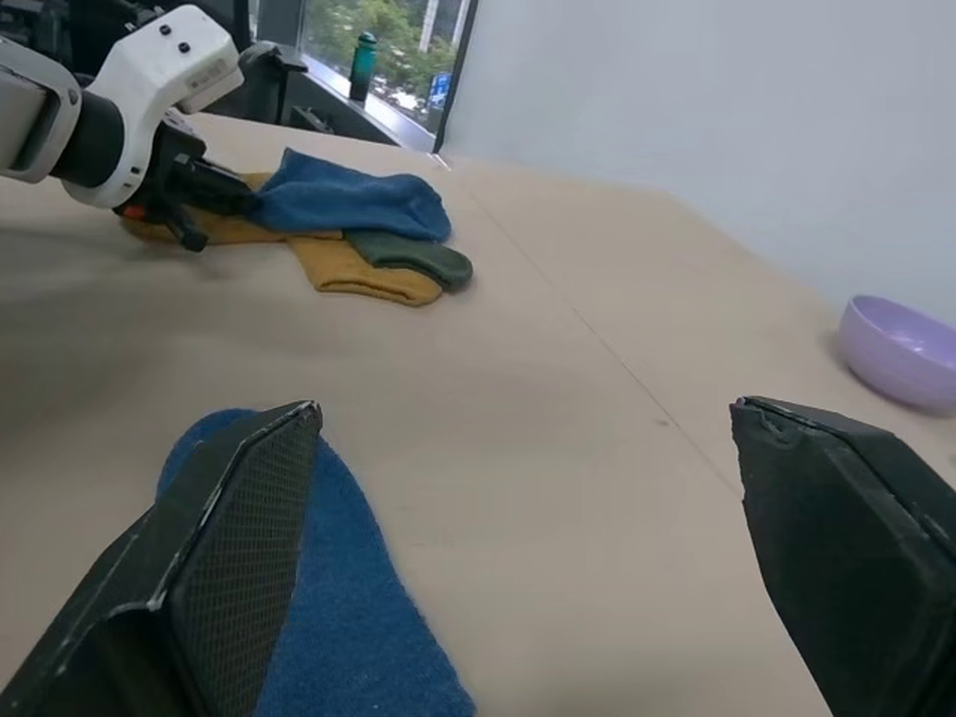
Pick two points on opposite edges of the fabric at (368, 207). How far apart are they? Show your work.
Real span ~ 15.3 cm
Edges: (262, 185), (450, 225)
Apparent span = sqrt((450 - 262)**2 + (225 - 185)**2) = 192 px
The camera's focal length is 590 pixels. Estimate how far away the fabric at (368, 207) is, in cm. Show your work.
Depth = focal length * real span / apparent span = 590 * 15.3 / 192 = 47.0 cm
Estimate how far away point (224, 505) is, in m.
0.065
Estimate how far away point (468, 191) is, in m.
0.622
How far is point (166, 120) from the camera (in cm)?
32.8
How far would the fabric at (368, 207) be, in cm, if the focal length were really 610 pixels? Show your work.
Depth = focal length * real span / apparent span = 610 * 15.3 / 192 = 48.6 cm
